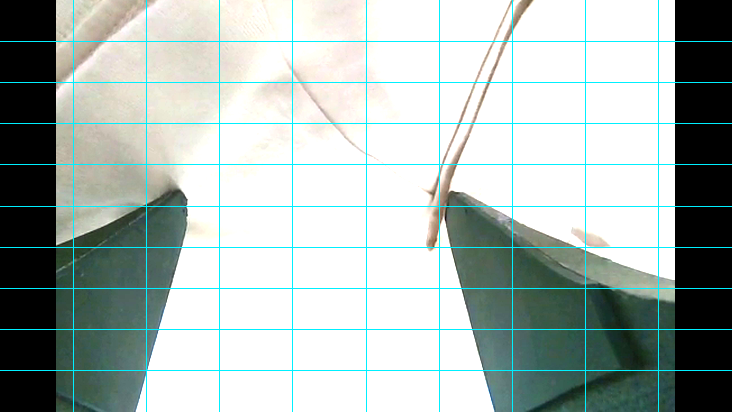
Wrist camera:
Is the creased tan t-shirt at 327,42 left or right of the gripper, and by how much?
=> right 0.4 centimetres
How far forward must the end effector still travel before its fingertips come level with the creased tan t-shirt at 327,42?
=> ~3.2 centimetres
